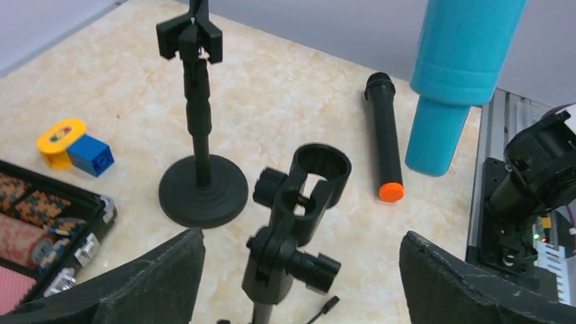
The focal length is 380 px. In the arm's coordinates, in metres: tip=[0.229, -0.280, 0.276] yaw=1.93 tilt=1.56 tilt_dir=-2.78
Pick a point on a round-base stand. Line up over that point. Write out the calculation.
Round-base stand: at (198, 205)
Going straight down, the gripper lands at: (297, 240)
Gap right in the image ≈ -0.094 m
Gap up in the image ≈ 0.191 m
Image right, in the arm's axes = (cos(yaw), sin(yaw)) = (cos(1.93), sin(1.93)) = (-0.352, 0.936)
Image up, in the arm's axes = (-sin(yaw), cos(yaw)) = (-0.936, -0.352)
Move = gap right · image right + gap up · image up = -0.094 · (-0.352, 0.936) + 0.191 · (-0.936, -0.352) = (-0.146, -0.155) m
New position = tip + move = (0.229, -0.280) + (-0.146, -0.155) = (0.083, -0.435) m
Distance to move = √((-0.146)² + (-0.155)²) = 0.213 m
Lined up before moving (within 0.02 m)? 0.213 ≥ 0.02, so no
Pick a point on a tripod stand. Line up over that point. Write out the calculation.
Tripod stand: at (280, 263)
Going straight down, the gripper lands at: (297, 240)
Gap right in the image ≈ -0.007 m
Gap up in the image ≈ -0.011 m
Image right, in the arm's axes = (cos(yaw), sin(yaw)) = (cos(1.93), sin(1.93)) = (-0.352, 0.936)
Image up, in the arm's axes = (-sin(yaw), cos(yaw)) = (-0.936, -0.352)
Move = gap right · image right + gap up · image up = -0.007 · (-0.352, 0.936) + (-0.011) · (-0.936, -0.352) = (0.013, -0.003) m
New position = tip + move = (0.229, -0.280) + (0.013, -0.003) = (0.242, -0.283) m
Distance to move = √(0.013² + (-0.003)²) = 0.013 m
Lined up before moving (within 0.02 m)? 0.013 < 0.02, so yes
